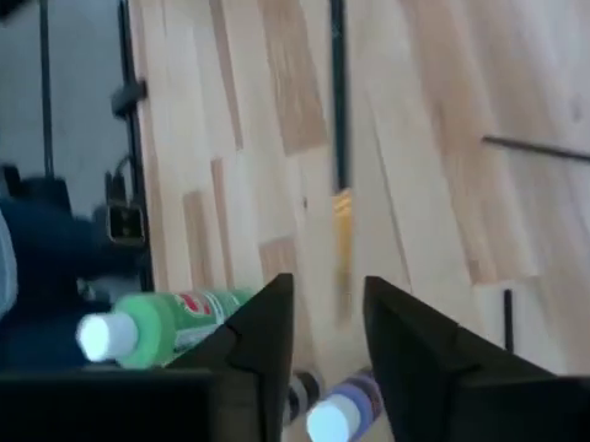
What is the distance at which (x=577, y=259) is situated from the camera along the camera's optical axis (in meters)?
0.268

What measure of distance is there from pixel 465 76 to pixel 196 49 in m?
0.295

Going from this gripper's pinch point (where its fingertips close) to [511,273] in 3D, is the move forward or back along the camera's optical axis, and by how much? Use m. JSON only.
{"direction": "forward", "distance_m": 0.175}

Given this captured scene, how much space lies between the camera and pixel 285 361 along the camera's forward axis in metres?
0.082

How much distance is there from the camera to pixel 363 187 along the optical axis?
0.344m

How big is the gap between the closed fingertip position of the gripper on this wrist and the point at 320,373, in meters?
0.259

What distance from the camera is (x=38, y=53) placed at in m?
2.179

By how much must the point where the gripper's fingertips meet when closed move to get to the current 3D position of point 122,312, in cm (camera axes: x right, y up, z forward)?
(-12.3, -4.1, 15.1)

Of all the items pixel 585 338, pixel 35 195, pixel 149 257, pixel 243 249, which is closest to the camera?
pixel 585 338

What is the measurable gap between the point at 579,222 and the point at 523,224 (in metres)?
0.034

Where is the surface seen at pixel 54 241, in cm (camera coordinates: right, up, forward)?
(-55.6, -4.7, 91.5)

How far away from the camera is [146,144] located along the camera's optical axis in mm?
474

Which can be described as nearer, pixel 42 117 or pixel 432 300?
pixel 432 300

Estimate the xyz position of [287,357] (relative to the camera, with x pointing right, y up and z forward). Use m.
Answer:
(-0.002, -0.029, 0.084)

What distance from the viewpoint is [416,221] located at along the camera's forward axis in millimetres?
320

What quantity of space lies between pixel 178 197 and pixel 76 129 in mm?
1809

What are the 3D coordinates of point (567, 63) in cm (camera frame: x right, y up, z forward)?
(19.4, 11.3, 28.4)

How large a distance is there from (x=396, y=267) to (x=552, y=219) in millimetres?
114

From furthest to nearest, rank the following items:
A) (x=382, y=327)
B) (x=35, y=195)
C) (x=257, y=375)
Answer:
(x=35, y=195) → (x=382, y=327) → (x=257, y=375)

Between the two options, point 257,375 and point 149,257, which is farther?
point 149,257

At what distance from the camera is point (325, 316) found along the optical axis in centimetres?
34.6

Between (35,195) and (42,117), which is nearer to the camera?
(35,195)

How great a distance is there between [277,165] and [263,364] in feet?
1.098

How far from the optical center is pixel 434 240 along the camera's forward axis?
0.312 meters

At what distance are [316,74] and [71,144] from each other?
1.925 m

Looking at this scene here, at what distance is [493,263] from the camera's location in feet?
0.954

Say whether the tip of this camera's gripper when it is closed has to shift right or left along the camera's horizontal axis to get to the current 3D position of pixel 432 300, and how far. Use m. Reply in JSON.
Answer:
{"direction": "right", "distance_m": 0.095}
